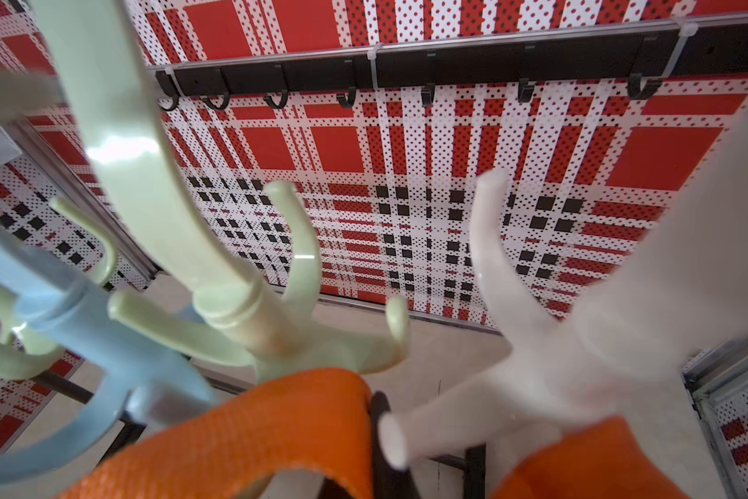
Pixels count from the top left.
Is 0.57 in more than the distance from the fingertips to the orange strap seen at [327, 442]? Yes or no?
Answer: no
